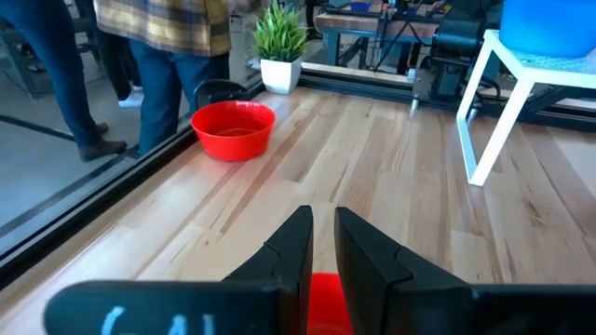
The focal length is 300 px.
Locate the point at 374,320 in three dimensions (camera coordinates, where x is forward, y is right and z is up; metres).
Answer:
(0.067, 0.017, -0.034)

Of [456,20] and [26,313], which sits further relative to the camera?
[456,20]

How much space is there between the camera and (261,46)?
1.990ft

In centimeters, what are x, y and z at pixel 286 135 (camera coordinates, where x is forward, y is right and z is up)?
(50.0, -2.3, 5.9)

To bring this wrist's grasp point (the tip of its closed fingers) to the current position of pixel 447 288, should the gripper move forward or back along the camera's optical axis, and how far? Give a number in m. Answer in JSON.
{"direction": "back", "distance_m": 0.066}

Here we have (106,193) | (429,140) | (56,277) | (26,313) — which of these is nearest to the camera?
(26,313)

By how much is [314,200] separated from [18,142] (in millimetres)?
2546

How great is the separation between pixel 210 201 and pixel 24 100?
3.277 m

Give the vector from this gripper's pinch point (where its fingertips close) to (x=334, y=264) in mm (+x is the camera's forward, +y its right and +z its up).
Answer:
(179, 23, -71)

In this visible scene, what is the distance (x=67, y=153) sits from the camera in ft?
6.310

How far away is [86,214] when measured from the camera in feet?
1.051

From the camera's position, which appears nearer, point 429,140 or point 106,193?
point 106,193

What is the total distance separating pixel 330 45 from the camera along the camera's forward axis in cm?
166.2

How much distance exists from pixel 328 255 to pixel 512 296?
0.270m

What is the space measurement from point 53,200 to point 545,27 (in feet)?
6.575

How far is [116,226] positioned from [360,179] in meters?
0.294

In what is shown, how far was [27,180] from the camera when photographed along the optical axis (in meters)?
1.688

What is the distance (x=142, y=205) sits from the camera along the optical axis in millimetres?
349

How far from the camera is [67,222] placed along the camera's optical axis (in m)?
0.299

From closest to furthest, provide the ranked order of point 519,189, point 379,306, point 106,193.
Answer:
point 379,306, point 106,193, point 519,189

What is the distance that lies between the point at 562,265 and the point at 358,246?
332 mm

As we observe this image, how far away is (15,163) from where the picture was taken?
5.978 ft

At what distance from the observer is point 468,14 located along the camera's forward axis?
0.513 meters

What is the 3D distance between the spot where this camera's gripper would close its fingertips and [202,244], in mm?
231

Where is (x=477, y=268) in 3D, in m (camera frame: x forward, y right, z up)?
(0.288, 0.171, -0.094)

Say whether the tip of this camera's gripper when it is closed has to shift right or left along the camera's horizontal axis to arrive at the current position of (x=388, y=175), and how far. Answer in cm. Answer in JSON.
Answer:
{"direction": "right", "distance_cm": 11.1}

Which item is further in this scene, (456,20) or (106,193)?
(456,20)
